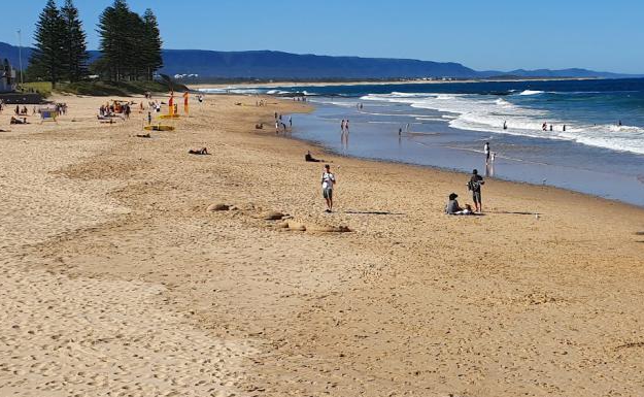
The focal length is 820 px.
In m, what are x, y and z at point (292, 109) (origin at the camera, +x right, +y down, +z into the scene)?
(-2.65, -8.35, 80.34)

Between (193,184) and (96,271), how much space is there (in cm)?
1095

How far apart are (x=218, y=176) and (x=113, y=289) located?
1394 centimetres

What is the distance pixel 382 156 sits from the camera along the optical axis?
37613mm

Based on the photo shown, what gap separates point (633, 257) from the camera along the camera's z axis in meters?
15.6

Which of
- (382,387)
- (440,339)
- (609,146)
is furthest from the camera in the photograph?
(609,146)

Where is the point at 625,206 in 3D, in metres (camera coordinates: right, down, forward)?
(8.66, 0.21, 22.62)

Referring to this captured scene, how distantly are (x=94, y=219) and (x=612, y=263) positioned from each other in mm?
11162

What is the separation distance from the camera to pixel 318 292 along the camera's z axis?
12.8 metres

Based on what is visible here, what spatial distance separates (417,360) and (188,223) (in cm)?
974

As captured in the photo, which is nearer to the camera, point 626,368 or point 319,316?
point 626,368

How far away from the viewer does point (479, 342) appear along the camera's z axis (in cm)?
1034

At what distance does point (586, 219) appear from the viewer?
2027 cm

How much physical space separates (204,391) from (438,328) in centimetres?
359

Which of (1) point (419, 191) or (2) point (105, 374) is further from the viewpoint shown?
(1) point (419, 191)

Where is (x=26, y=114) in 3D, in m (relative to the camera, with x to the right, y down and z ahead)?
(-18.02, -5.01, 54.34)

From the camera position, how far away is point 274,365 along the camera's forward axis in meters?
9.55

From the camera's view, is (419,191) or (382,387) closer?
(382,387)

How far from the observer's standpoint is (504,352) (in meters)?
9.97

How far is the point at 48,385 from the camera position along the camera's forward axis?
29.2 feet

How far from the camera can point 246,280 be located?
44.1 feet

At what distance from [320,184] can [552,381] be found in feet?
56.8

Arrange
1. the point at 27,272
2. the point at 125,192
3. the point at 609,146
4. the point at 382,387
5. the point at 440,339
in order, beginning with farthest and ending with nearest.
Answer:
the point at 609,146 → the point at 125,192 → the point at 27,272 → the point at 440,339 → the point at 382,387
